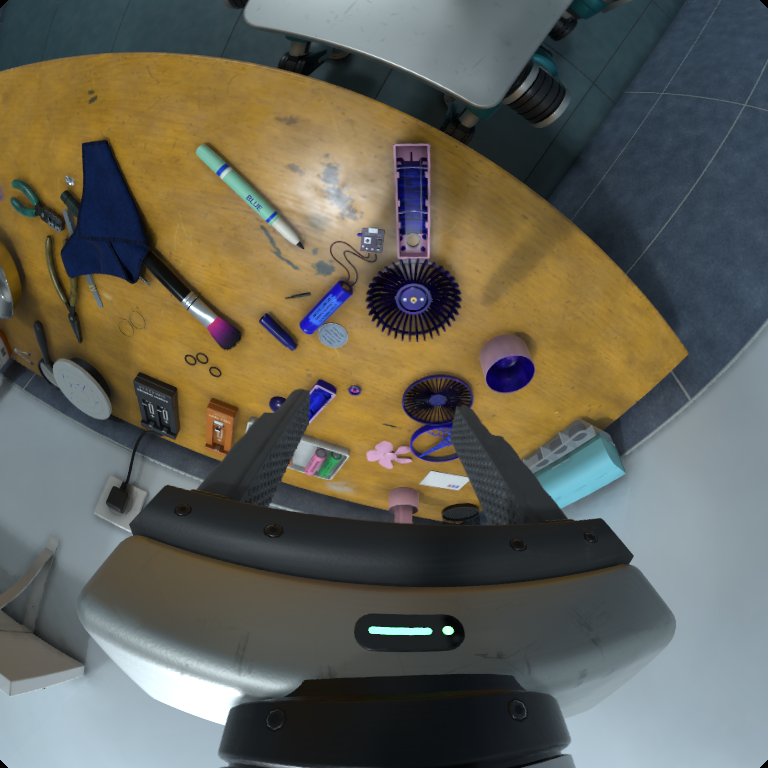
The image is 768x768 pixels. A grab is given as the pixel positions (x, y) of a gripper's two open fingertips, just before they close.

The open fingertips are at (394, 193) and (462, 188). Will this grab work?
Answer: No

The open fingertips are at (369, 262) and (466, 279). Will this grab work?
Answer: Yes

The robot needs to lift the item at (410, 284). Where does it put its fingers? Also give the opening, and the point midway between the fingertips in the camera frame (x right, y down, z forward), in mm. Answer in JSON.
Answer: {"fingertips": [[363, 260], [443, 242]], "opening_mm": 72, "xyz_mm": [17, -116, 266]}

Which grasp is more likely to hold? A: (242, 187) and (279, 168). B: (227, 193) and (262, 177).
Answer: B

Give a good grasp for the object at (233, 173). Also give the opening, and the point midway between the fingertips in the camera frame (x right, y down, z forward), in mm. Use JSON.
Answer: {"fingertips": [[241, 207], [264, 180]], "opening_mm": 33, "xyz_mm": [-113, -163, 229]}

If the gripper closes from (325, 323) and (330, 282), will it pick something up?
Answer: No

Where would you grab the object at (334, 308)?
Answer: [[314, 287], [346, 312]]

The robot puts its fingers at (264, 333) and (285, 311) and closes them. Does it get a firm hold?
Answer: Yes

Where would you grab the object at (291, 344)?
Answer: [[272, 338], [291, 319]]

